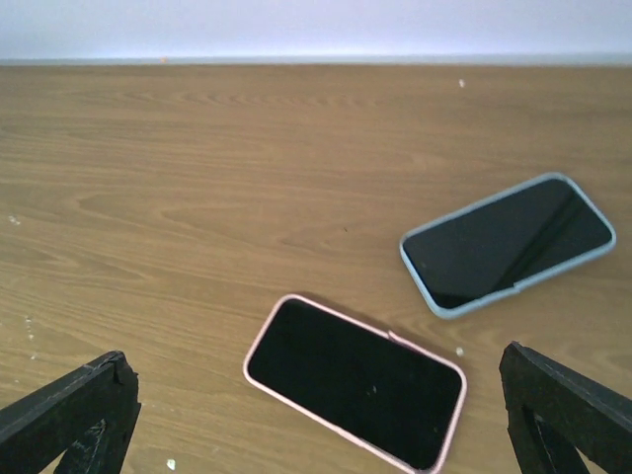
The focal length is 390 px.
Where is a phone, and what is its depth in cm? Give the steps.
Location: (387, 394)
Edge pixels: (263, 324), (454, 431)
Size in pixels = √((454 − 263)² + (431 − 324)²) = 219 px
True size ≈ 15.2 cm
Depth = focal length × true size ÷ size in pixels = 390 × 15.2 ÷ 219 = 27.1 cm
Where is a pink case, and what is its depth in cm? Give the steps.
Location: (391, 336)
Edge pixels: (260, 332), (454, 430)
Size in pixels = √((454 − 260)² + (430 − 332)²) = 217 px
True size ≈ 15.1 cm
Depth = focal length × true size ÷ size in pixels = 390 × 15.1 ÷ 217 = 27.1 cm
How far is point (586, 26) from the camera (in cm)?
38.7
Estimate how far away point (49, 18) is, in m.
0.546
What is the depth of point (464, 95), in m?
0.392
